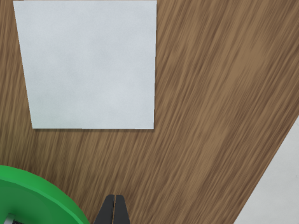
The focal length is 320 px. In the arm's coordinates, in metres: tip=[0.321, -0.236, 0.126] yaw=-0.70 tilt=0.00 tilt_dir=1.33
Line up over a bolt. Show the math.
Bolt: pixel (14, 223)
Spot straight below the gripper: (125, 103)
Error right in the picture ~ -0.106 m
Error up in the picture ~ -0.124 m
Picture right, in the arm's axes = (cos(yaw), sin(yaw)) = (cos(-0.70), sin(-0.70)) = (0.765, -0.644)
Picture up, in the arm's axes = (-sin(yaw), cos(yaw)) = (0.644, 0.765)
Move = error right * picture right + error up * picture up = -0.106 * (0.765, -0.644) + (-0.124) * (0.644, 0.765) = (-0.161, -0.027) m
New position = tip + move = (0.321, -0.236) + (-0.161, -0.027) = (0.160, -0.263) m
Distance to move = sqrt((-0.161)**2 + (-0.027)**2) = 0.163 m
Already lined up (within 0.02 m)? 0.163 >= 0.02, so no
